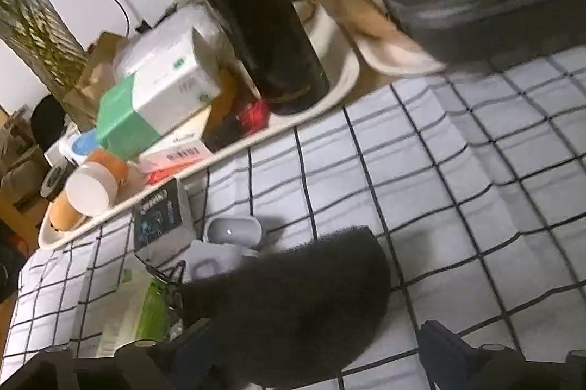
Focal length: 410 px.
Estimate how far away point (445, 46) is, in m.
0.284
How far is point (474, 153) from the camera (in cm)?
26.1
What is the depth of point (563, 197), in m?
0.215
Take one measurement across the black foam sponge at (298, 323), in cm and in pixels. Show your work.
Physical size: about 7.5 cm
Endpoints: (276, 253), (317, 381)
Size in pixels = sqrt((317 - 276)^2 + (381 - 253)^2) = 134 px
